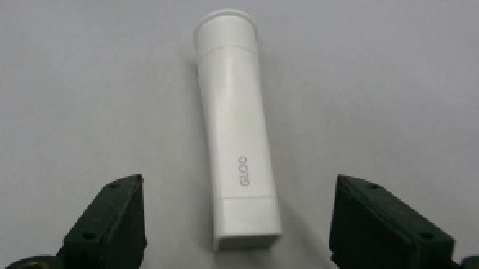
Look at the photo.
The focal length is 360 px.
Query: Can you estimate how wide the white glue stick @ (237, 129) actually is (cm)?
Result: Somewhere near 1.9 cm.
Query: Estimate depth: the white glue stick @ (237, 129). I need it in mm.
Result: I'd say 117 mm.
